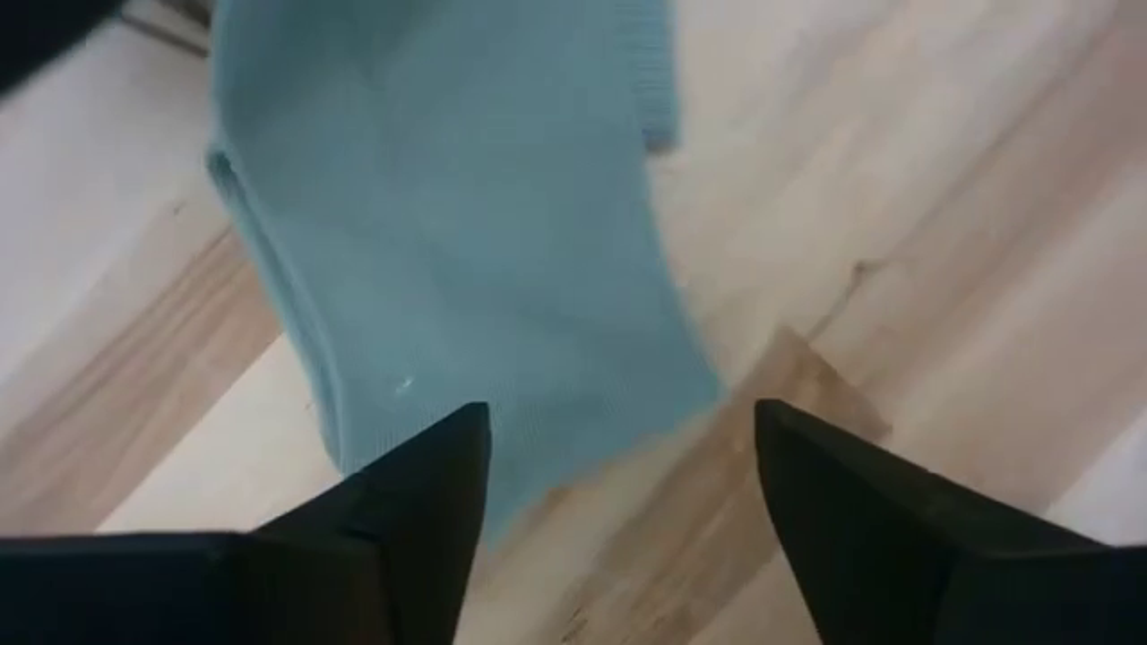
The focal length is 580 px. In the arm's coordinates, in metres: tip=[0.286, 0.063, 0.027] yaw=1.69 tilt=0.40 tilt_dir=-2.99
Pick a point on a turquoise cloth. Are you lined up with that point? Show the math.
Turquoise cloth: at (427, 154)
Spot straight below the gripper: (619, 410)
Gap right in the picture ~ -0.050 m
Gap up in the picture ~ 0.067 m
Picture right, in the arm's axes = (cos(yaw), sin(yaw)) = (cos(1.69), sin(1.69)) = (-0.119, 0.993)
Picture up, in the arm's axes = (-sin(yaw), cos(yaw)) = (-0.993, -0.119)
Move = gap right * picture right + gap up * picture up = -0.050 * (-0.119, 0.993) + 0.067 * (-0.993, -0.119) = (-0.061, -0.058) m
Target = tip + move = (0.286, 0.063) + (-0.061, -0.058) = (0.225, 0.005) m
Length of the move = sqrt((-0.061)**2 + (-0.058)**2) = 0.084 m
Lined up (within 0.02 m)? 0.084 >= 0.02, so no
